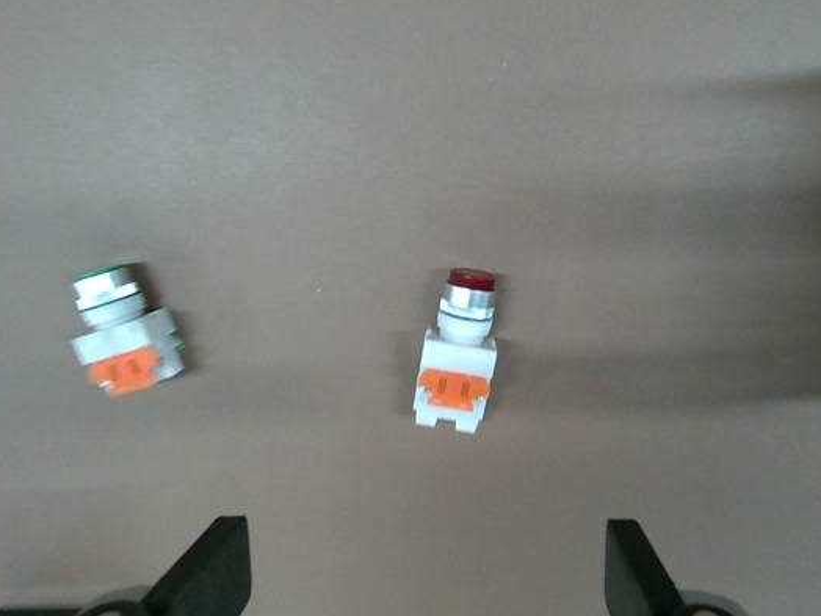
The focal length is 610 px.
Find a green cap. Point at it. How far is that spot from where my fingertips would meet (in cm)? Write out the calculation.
Where the fingertips would meet: at (427, 553), depth ≈ 16.4 cm
Green cap: at (124, 336), depth ≈ 30.1 cm
Ahead = object depth − fingertip depth = 30.1 − 16.4 = 13.7 cm
Right of the fingertips ≈ -16.0 cm
Down from the fingertips ≈ -5.6 cm
Distance = √(ahead² + right² + down²) = √(13.7² + (-16.0)² + (-5.6)²) = 21.8 cm
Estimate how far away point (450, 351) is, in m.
0.30
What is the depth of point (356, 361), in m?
0.33
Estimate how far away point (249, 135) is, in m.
0.30
